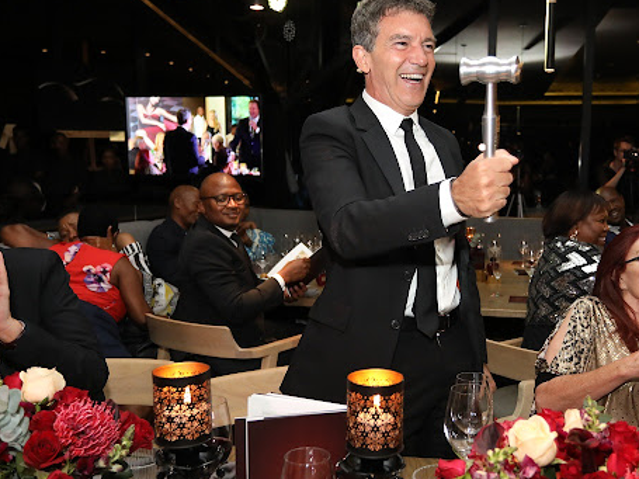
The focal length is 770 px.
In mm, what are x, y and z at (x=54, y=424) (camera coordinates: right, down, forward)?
(-455, 321, 1370)

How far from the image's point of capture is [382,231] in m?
1.61

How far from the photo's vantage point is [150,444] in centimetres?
150

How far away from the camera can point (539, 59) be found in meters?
8.98

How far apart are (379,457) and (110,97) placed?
9010mm

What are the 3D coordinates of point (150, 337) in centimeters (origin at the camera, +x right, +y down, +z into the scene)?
(-81, 48, 381)

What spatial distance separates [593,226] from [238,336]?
187 centimetres

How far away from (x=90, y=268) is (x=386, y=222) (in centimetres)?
258

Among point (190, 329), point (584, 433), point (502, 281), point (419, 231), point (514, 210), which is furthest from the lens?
point (514, 210)

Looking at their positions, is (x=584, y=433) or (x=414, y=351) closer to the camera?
(x=584, y=433)

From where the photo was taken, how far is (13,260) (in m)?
2.21

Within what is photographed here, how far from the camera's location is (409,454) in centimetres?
203

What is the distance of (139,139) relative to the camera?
30.3 feet

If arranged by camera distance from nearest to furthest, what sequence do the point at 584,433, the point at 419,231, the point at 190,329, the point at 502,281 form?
the point at 584,433 < the point at 419,231 < the point at 190,329 < the point at 502,281

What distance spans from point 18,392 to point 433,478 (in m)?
0.75

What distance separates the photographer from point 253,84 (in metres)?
8.92

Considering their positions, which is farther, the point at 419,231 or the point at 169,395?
the point at 419,231

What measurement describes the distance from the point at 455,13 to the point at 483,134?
757 cm

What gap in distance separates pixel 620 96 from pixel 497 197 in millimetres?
7435

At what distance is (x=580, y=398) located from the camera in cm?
205

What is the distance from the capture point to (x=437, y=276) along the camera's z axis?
1940mm

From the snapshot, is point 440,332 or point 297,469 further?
point 440,332

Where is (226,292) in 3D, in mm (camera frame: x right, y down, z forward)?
(-440, 258, 3747)
